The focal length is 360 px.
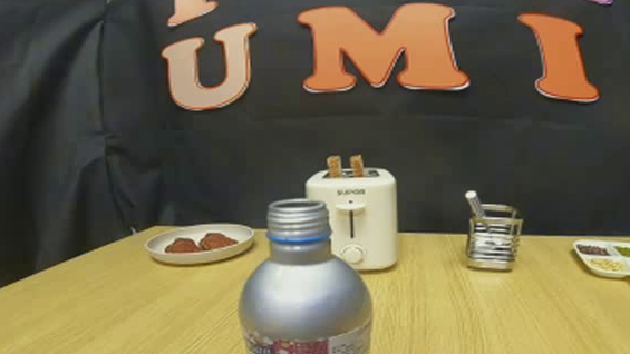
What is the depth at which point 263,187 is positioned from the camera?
0.898m

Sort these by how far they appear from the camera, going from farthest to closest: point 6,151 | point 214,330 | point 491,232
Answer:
point 6,151
point 491,232
point 214,330

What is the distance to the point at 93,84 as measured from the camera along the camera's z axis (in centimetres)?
95.1

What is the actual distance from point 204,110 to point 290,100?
0.821 feet

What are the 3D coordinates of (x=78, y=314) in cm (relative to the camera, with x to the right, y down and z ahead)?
(-32.6, 20.4, 37.9)

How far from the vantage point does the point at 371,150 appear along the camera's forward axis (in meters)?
0.800

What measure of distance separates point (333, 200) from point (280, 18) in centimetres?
61.1

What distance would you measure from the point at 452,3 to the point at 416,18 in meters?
0.103

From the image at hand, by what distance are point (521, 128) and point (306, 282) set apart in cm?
71.6

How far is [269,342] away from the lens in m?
0.156

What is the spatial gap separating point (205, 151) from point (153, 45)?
0.459 metres

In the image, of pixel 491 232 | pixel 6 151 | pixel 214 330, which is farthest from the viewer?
pixel 6 151

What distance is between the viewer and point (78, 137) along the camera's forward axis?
36.38 inches

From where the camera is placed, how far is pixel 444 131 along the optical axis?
0.743 metres

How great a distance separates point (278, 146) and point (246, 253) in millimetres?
342

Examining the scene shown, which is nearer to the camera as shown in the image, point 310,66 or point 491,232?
point 491,232

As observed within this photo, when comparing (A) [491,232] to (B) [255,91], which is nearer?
(A) [491,232]

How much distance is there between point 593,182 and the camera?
2.061 feet

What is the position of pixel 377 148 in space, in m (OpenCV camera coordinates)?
(0.139, -0.075, 0.795)

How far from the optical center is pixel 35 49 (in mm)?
775

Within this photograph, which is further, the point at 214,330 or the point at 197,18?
the point at 197,18

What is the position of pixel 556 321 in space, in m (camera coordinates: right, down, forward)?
(0.280, 0.169, 0.304)

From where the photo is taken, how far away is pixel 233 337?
0.335 metres
